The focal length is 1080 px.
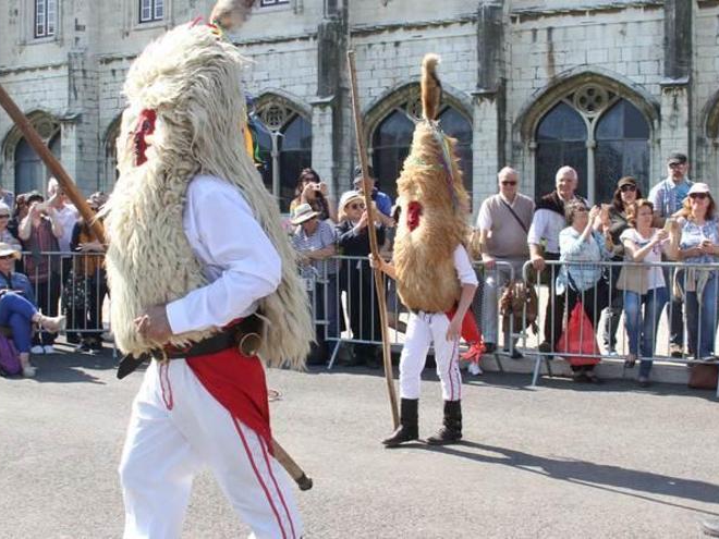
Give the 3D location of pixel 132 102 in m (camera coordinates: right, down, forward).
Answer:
(-0.79, -0.58, 3.75)

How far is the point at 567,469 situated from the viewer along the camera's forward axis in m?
6.46

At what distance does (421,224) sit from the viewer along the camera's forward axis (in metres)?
7.04

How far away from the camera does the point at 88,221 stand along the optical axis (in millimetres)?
4137

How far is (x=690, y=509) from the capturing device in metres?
5.57

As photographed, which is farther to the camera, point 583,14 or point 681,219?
point 583,14

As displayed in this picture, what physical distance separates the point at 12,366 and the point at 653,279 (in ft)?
19.4

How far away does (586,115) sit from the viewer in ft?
72.1

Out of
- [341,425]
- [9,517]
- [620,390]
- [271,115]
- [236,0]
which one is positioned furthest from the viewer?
[271,115]

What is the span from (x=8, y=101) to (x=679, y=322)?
7001 millimetres

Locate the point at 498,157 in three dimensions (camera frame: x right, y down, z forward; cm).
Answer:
(285, -230, 2216)

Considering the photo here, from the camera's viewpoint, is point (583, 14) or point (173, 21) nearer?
point (583, 14)

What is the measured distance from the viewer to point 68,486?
5908mm

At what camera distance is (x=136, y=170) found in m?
3.68

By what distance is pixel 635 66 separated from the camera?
21139mm

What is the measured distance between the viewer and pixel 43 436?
23.8ft

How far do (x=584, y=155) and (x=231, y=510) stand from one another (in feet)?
58.4

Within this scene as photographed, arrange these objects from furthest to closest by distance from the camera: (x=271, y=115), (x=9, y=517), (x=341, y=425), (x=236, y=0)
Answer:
1. (x=271, y=115)
2. (x=341, y=425)
3. (x=9, y=517)
4. (x=236, y=0)

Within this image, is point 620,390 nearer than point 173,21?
Yes

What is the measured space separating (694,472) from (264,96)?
67.0 ft

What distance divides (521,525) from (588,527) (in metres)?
0.32

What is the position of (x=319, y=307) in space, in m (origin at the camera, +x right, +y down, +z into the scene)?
(-0.41, 0.40, 11.23)

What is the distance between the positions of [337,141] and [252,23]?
387cm
